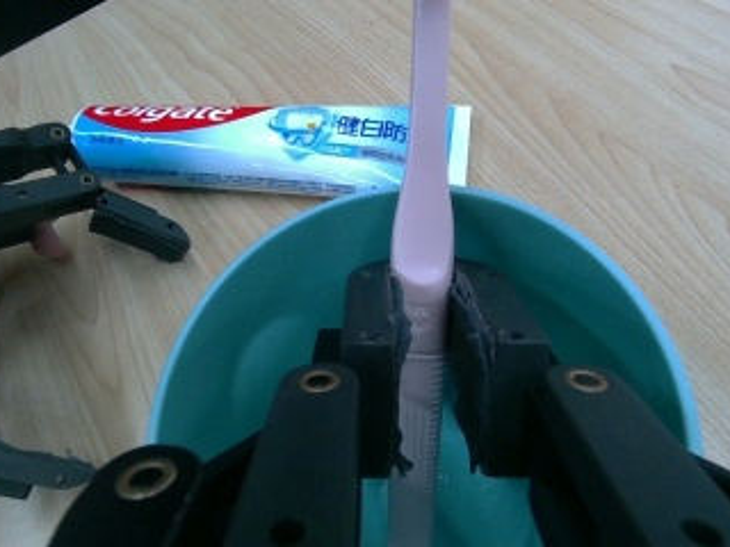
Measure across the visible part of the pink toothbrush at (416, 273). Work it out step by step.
Actual span ~ 1.0 cm
Opposite edges: (395, 273), (450, 273)
Span in pixels = 450 - 395 = 55 px
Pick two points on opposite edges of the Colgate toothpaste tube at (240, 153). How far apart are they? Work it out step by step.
Actual span ~ 3.6 cm
Opposite edges: (240, 108), (240, 188)
Span in pixels = 188 - 108 = 80 px
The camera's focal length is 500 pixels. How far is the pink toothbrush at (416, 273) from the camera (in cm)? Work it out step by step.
Depth = focal length * actual span / span in pixels = 500 * 1.0 / 55 = 9.1 cm
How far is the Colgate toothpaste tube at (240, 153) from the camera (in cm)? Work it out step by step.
Depth = focal length * actual span / span in pixels = 500 * 3.6 / 80 = 22.5 cm
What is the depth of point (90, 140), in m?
0.23
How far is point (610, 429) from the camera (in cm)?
6.2
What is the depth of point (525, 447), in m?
0.08
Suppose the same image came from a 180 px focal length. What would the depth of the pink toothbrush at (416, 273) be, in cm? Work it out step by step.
Depth = focal length * actual span / span in pixels = 180 * 1.0 / 55 = 3.3 cm
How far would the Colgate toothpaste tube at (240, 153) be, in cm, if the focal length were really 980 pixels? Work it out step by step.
Depth = focal length * actual span / span in pixels = 980 * 3.6 / 80 = 44.1 cm
